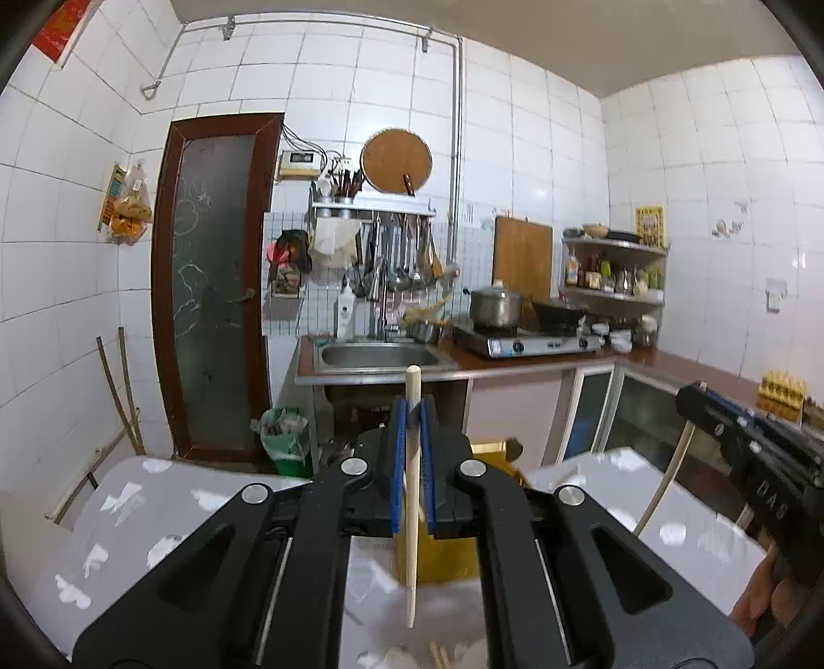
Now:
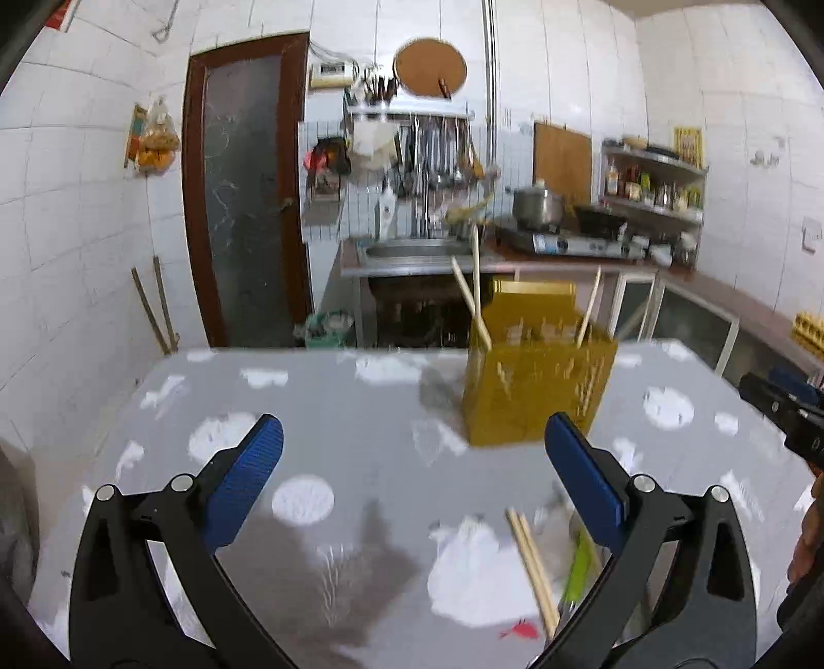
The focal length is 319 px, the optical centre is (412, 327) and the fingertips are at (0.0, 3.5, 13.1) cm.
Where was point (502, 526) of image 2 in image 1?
[424, 656]
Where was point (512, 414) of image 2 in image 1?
[443, 555]
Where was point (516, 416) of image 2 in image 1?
[448, 556]
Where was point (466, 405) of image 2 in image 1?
[399, 547]
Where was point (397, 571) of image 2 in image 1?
out of view
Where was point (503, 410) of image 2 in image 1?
[435, 552]
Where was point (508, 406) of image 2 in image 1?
[439, 549]
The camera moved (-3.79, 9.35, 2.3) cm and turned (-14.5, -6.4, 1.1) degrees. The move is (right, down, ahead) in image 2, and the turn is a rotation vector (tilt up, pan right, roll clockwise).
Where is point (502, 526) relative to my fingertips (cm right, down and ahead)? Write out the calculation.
Match in image 1: (424, 656)
Lens distortion: too large to triangulate
Depth by eye ≈ 23.6 cm
Right of the camera ≈ 8.0 cm
Down from the camera ≈ 17.8 cm
Offset = (right, down, depth) − fingertips = (8.0, 17.8, 23.6) − (0.0, 3.5, 13.1) = (8.0, 14.3, 10.5) cm
Would closing now pinch that exact spot? no
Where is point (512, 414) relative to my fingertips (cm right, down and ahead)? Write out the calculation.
Match in image 1: (443, 555)
Lens distortion: too large to triangulate
Depth by eye ≈ 31.1 cm
Right of the camera ≈ 10.4 cm
Down from the camera ≈ 9.0 cm
Offset = (right, down, depth) − fingertips = (10.4, 9.0, 31.1) − (0.0, 3.5, 13.1) = (10.4, 5.5, 18.0) cm
Would closing now pinch that exact spot? no
